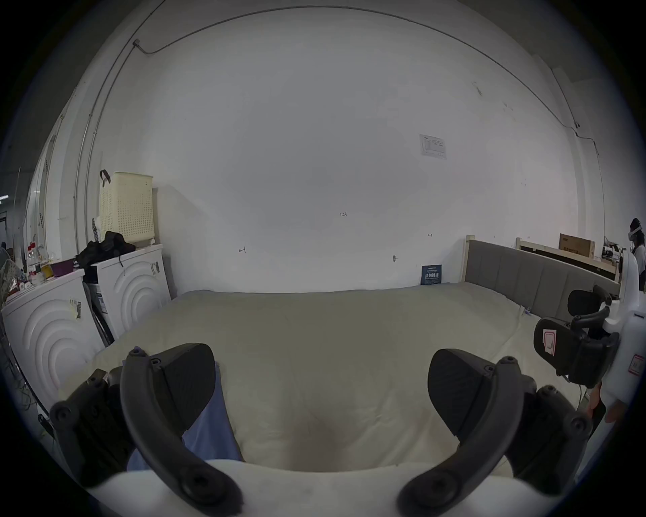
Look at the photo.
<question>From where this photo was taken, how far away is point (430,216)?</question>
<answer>Somewhere near 116.8 cm.</answer>
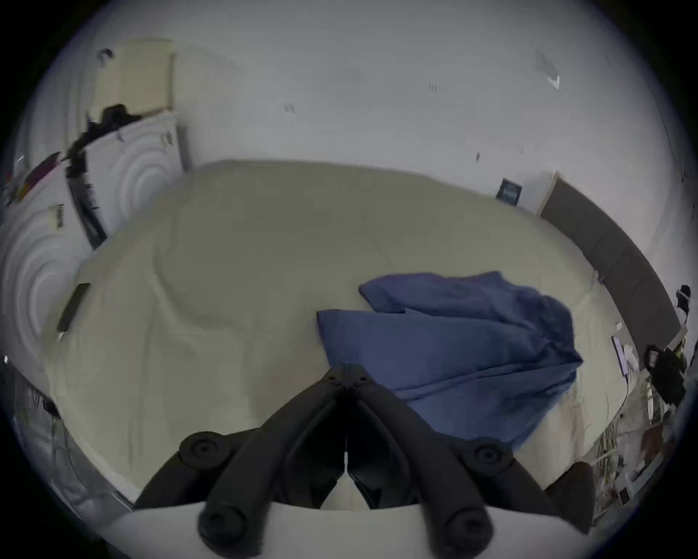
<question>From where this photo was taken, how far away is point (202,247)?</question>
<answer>Somewhere near 34.1 cm.</answer>
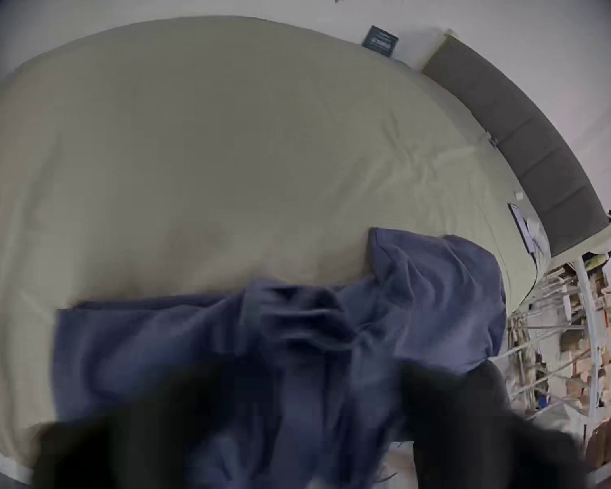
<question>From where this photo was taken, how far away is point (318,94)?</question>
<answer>Somewhere near 33.2 cm.</answer>
